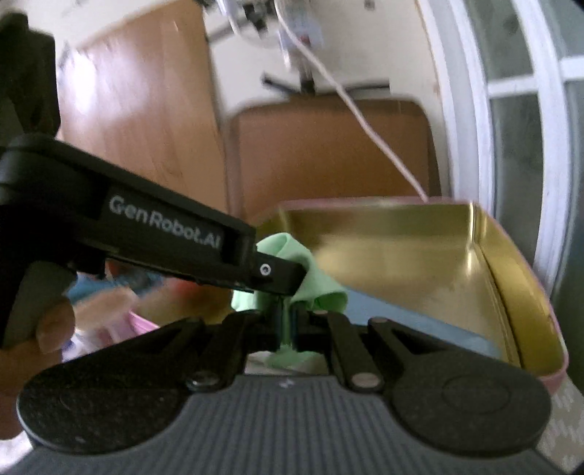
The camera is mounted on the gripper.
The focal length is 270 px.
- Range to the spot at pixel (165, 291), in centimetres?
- approx. 23 centimetres
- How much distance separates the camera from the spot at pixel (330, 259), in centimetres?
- approx. 38 centimetres
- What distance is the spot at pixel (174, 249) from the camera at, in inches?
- approx. 3 inches
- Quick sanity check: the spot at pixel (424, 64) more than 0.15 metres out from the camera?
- yes
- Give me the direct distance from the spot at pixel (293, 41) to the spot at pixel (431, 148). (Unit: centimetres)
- approx. 28 centimetres
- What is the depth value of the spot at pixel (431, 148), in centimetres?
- approx. 40 centimetres
